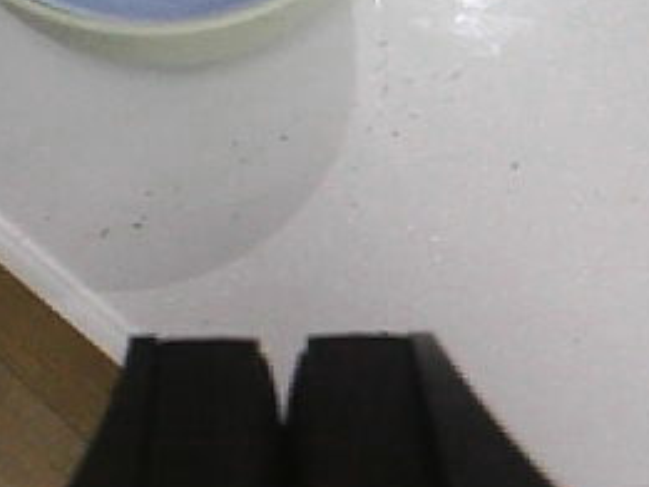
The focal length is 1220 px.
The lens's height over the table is 31.9 cm.
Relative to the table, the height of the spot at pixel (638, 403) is 0.0 cm.
